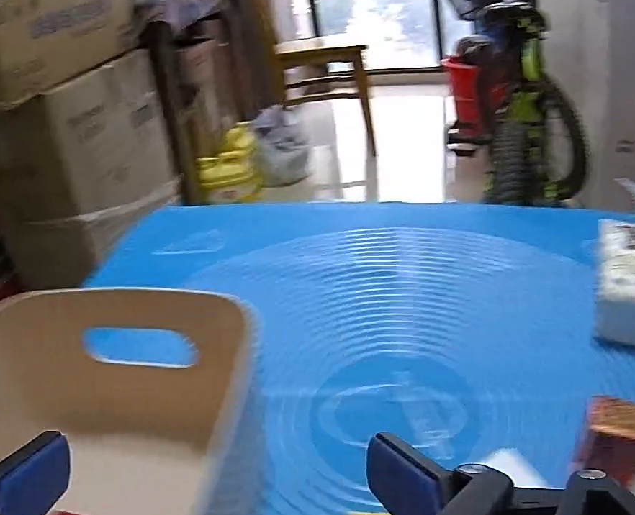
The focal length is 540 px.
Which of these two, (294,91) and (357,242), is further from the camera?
(294,91)

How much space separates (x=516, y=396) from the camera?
14.66 inches

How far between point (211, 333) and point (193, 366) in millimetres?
31

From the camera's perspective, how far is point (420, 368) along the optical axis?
0.41 metres

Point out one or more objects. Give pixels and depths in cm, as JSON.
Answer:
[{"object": "small brown box", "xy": [626, 434], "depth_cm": 26.3}, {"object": "bicycle", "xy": [525, 129], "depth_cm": 77.5}, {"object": "bin", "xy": [158, 316], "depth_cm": 32.4}]

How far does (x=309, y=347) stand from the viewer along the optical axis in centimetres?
44.1

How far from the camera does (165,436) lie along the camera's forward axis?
1.162 ft

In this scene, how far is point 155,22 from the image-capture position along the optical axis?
1126mm

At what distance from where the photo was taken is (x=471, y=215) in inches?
24.15

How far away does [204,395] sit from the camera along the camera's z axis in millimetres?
335

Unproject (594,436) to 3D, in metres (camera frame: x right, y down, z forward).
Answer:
(0.164, 0.096, 0.270)

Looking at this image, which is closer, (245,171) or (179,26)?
(179,26)

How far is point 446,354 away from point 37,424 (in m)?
0.32

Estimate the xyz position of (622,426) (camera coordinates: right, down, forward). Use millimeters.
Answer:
(184, 91, 271)

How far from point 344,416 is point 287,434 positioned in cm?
4.3

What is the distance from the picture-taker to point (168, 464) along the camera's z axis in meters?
0.34

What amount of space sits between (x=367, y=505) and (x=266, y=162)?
1.55 meters

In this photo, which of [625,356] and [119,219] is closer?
[625,356]
